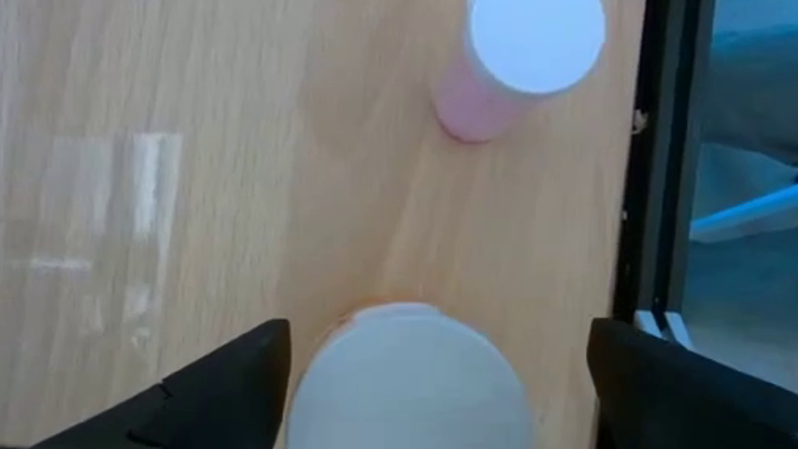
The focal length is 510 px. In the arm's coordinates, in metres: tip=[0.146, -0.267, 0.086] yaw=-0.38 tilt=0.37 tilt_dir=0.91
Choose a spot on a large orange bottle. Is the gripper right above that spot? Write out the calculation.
Large orange bottle: pixel (408, 418)
Spot straight below the gripper: (436, 345)
Error right in the image ≈ -0.008 m
Error up in the image ≈ -0.011 m
Image right, in the arm's axes = (cos(yaw), sin(yaw)) = (cos(-0.38), sin(-0.38)) = (0.929, -0.371)
Image up, in the arm's axes = (-sin(yaw), cos(yaw)) = (0.371, 0.929)
Move = error right × image right + error up × image up = -0.008 × (0.929, -0.371) + (-0.011) × (0.371, 0.929) = (-0.012, -0.007) m
Goal = tip + move = (0.146, -0.267) + (-0.012, -0.007) = (0.134, -0.274) m
Distance to move = √((-0.012)² + (-0.007)²) = 0.014 m
Lined up (within 0.02 m)? 0.014 < 0.02, so yes
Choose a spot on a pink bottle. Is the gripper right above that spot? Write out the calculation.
Pink bottle: pixel (511, 52)
Spot straight below the gripper: (436, 345)
Error right in the image ≈ 0.012 m
Error up in the image ≈ 0.057 m
Image right, in the arm's axes = (cos(yaw), sin(yaw)) = (cos(-0.38), sin(-0.38)) = (0.929, -0.371)
Image up, in the arm's axes = (-sin(yaw), cos(yaw)) = (0.371, 0.929)
Move = error right × image right + error up × image up = 0.012 × (0.929, -0.371) + 0.057 × (0.371, 0.929) = (0.032, 0.049) m
Goal = tip + move = (0.146, -0.267) + (0.032, 0.049) = (0.178, -0.218) m
Distance to move = √(0.032² + 0.049²) = 0.059 m
Lined up (within 0.02 m)? 0.059 ≥ 0.02, so no
